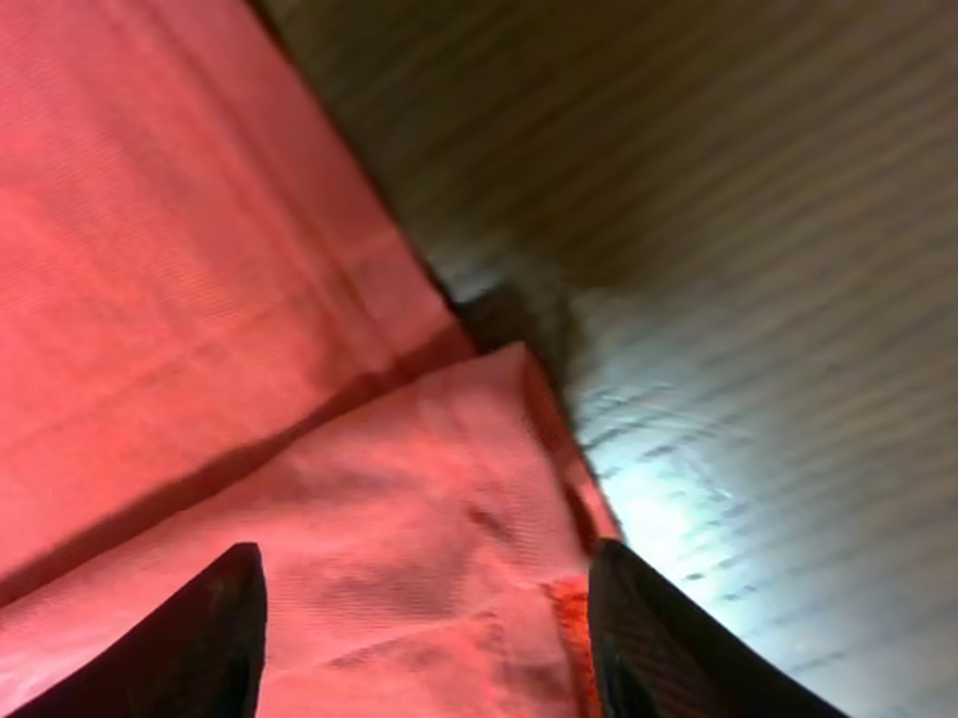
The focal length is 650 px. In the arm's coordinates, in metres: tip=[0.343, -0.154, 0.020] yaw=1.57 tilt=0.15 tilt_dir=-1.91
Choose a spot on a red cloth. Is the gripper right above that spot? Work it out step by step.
Red cloth: pixel (112, 290)
Where the gripper would land: (445, 483)
Gap right in the picture ≈ -0.063 m
Gap up in the picture ≈ 0.034 m
Picture right, in the arm's axes = (cos(yaw), sin(yaw)) = (cos(1.57), sin(1.57)) = (0.001, 1.000)
Picture up, in the arm's axes = (-sin(yaw), cos(yaw)) = (-1.000, 0.001)
Move = gap right · picture right + gap up · picture up = -0.063 · (0.001, 1.000) + 0.034 · (-1.000, 0.001) = (-0.034, -0.063) m
Goal = tip + move = (0.343, -0.154) + (-0.034, -0.063) = (0.309, -0.217) m
Distance to move = √((-0.034)² + (-0.063)²) = 0.072 m
Lined up (within 0.02 m)? 0.072 ≥ 0.02, so no
